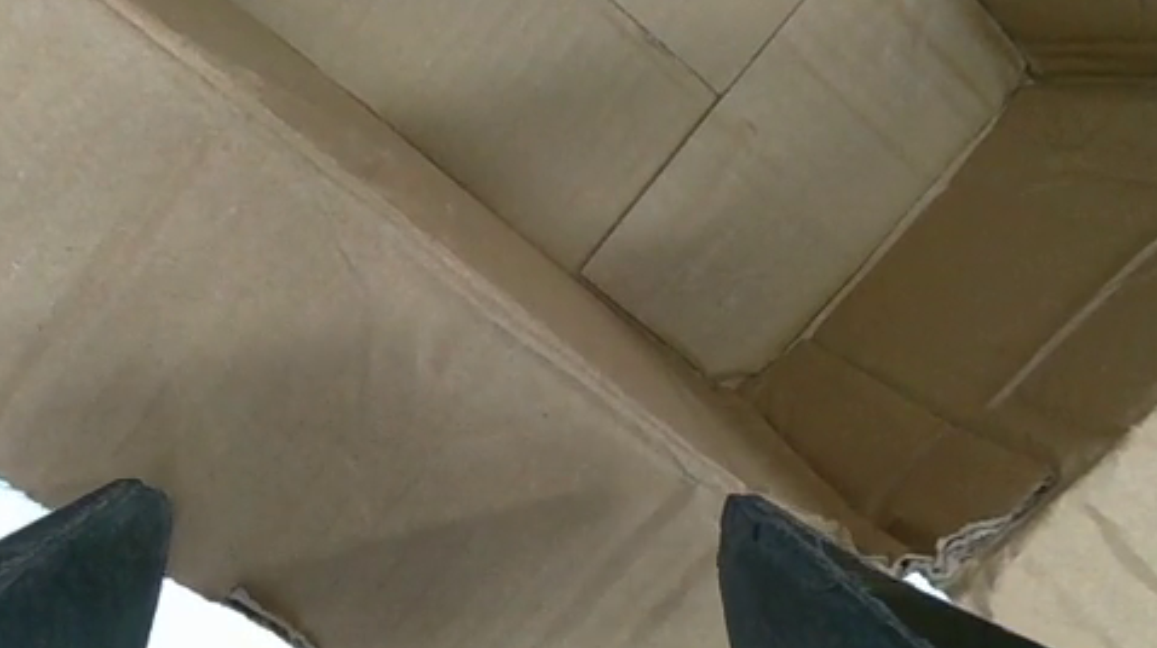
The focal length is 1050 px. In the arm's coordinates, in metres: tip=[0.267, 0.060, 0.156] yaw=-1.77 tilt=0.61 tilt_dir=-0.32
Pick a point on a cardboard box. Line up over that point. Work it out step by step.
Cardboard box: at (632, 172)
Spot straight below the gripper: (437, 509)
Error right in the image ≈ 0.059 m
Error up in the image ≈ 0.036 m
Image right, in the arm's axes = (cos(yaw), sin(yaw)) = (cos(-1.77), sin(-1.77)) = (-0.198, -0.980)
Image up, in the arm's axes = (-sin(yaw), cos(yaw)) = (0.980, -0.198)
Move = error right · image right + error up · image up = 0.059 · (-0.198, -0.980) + 0.036 · (0.980, -0.198) = (0.024, -0.065) m
Target = tip + move = (0.267, 0.060) + (0.024, -0.065) = (0.291, -0.005) m
Distance to move = √(0.024² + (-0.065)²) = 0.069 m
Lined up to begin with (within 0.02 m)? 0.069 ≥ 0.02, so no
